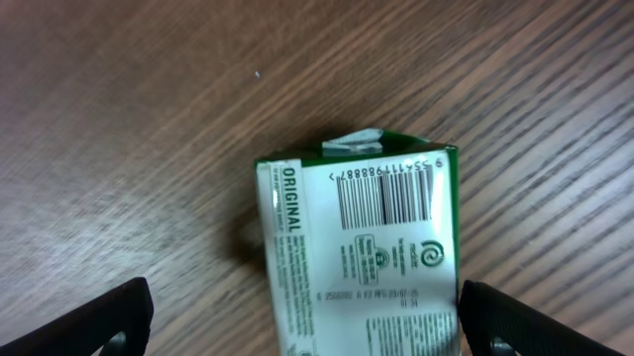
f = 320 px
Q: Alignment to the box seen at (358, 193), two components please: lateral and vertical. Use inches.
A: 0.5 right, then 1.3 up
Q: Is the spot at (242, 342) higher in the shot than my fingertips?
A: no
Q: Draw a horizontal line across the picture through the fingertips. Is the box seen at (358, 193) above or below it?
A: above
